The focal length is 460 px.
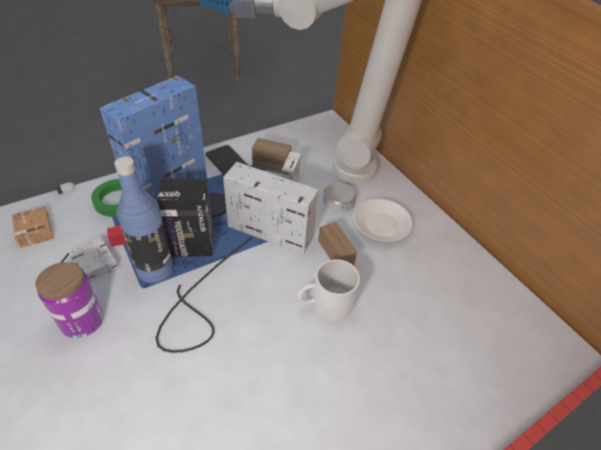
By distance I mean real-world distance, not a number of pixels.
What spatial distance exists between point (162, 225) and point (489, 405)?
0.725 m

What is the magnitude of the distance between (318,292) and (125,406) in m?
0.401

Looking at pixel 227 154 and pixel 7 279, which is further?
pixel 227 154

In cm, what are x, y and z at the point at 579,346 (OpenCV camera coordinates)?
(59.5, 26.1, 94.5)

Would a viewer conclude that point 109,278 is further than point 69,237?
No

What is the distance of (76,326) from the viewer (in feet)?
2.894

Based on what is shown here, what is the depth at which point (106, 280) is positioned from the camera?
1010 mm

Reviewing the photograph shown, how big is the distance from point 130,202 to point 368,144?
1.960 feet

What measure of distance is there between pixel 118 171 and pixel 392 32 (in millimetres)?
614

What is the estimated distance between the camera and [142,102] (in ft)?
3.068

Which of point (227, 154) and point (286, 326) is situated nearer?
point (286, 326)

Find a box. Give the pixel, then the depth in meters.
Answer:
[32, 227], 1.063 meters

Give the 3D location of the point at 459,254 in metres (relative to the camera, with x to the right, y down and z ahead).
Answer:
(0.391, 0.073, 1.106)

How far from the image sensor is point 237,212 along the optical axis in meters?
1.078

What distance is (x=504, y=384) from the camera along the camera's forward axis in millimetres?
882

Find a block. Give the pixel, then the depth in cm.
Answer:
(269,154), 123.9 cm

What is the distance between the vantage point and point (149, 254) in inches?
37.16

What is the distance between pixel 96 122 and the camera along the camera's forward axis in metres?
2.397

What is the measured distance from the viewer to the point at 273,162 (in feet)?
4.119
